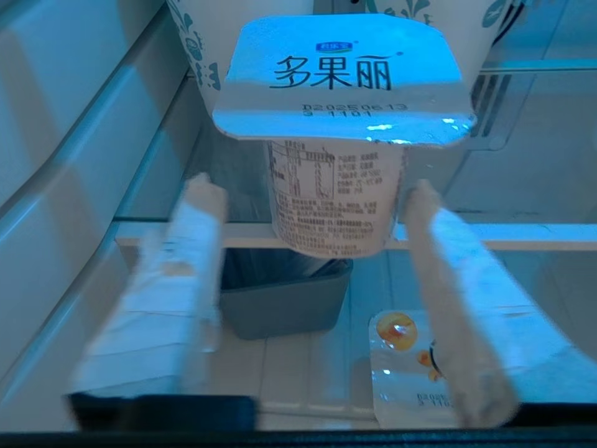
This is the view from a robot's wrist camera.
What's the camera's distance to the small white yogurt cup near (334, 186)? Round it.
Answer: 11 cm.
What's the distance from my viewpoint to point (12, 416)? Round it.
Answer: 13 cm.
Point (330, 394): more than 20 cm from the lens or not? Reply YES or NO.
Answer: YES.
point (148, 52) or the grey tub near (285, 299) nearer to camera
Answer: Point (148, 52).
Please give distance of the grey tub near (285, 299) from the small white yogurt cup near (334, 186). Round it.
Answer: 15 cm.
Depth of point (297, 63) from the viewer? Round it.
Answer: 11 cm.
